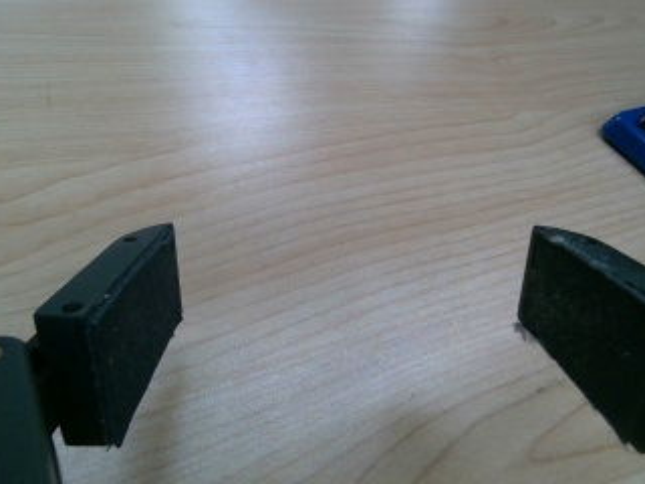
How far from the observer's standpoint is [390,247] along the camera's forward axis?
15.0 cm

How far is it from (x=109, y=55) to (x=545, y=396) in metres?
0.209

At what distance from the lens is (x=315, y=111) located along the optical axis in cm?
18.9

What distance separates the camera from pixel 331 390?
11.5 centimetres

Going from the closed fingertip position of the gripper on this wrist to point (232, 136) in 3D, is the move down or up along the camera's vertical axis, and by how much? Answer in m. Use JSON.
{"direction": "up", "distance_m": 0.043}

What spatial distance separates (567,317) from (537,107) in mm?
178

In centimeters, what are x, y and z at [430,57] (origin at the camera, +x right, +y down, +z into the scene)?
(5.9, -10.0, 24.0)

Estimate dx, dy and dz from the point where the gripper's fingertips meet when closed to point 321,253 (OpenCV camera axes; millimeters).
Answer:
(-6, 2, 31)

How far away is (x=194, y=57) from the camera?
0.198 m

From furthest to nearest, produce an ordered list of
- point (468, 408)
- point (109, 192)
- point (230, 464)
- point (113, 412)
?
point (109, 192), point (468, 408), point (230, 464), point (113, 412)

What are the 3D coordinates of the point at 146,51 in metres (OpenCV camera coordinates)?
(-0.079, -0.086, 0.193)

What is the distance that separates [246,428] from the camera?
0.105 m

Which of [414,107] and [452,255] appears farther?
[414,107]

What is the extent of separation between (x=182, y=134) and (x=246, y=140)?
0.080 ft

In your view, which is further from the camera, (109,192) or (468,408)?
(109,192)

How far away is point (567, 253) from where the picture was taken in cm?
8.4

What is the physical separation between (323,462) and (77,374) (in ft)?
0.213

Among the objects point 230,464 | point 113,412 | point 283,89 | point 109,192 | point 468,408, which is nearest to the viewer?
point 113,412

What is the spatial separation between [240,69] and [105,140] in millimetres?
73

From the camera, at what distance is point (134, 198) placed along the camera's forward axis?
141 millimetres

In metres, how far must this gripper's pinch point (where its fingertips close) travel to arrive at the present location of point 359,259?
0.033

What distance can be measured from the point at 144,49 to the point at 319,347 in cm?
15.8

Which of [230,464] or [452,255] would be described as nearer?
[230,464]

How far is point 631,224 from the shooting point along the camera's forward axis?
182 mm

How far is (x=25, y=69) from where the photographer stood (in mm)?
170

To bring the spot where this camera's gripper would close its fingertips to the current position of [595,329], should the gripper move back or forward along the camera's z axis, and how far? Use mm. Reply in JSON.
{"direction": "back", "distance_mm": 34}

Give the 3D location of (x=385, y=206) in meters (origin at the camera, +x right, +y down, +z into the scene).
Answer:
(0.023, -0.013, 0.161)
